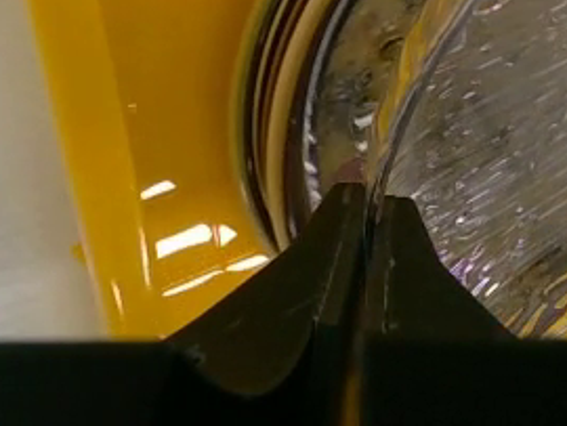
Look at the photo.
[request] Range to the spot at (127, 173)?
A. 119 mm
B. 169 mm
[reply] B
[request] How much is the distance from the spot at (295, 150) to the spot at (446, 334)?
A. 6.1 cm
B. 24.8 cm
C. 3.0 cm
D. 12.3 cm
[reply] D
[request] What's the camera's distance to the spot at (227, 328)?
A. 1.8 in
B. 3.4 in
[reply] B
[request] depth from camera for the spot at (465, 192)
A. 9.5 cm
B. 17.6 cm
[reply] B
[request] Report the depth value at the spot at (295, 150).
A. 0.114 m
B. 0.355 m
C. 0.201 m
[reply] C
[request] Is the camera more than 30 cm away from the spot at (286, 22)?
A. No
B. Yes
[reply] A
